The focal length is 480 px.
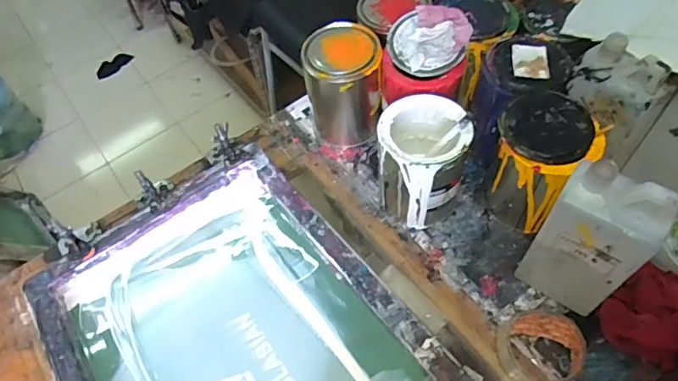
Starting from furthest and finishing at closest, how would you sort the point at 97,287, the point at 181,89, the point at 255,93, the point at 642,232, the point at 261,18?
the point at 181,89 → the point at 255,93 → the point at 261,18 → the point at 97,287 → the point at 642,232

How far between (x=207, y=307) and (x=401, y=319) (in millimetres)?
244

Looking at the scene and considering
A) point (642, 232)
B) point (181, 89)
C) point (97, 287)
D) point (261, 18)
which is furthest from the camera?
point (181, 89)

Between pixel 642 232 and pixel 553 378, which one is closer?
pixel 642 232

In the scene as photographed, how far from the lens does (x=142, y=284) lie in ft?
2.064

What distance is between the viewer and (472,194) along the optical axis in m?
0.677

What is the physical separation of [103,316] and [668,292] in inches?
26.28

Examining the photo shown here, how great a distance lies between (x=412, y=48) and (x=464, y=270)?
0.295m

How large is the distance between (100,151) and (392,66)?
1.543 m

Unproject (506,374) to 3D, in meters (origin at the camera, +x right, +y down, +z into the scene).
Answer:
(0.189, 0.208, 0.541)

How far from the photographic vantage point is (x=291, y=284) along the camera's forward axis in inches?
23.65

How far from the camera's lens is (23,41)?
6.719 ft

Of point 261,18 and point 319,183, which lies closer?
point 319,183

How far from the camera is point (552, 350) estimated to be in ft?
1.812

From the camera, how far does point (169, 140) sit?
1.703 metres

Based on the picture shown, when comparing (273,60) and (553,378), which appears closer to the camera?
(553,378)

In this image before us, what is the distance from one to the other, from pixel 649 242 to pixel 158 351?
20.98 inches

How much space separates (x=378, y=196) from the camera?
688 millimetres

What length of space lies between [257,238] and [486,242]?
308 millimetres

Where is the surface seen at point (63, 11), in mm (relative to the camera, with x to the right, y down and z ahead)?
(-1170, -760, 2033)

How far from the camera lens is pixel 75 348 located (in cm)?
56.2

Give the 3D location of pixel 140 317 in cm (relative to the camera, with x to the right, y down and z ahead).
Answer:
(-24.9, 16.0, 60.1)

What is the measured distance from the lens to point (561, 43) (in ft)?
2.013
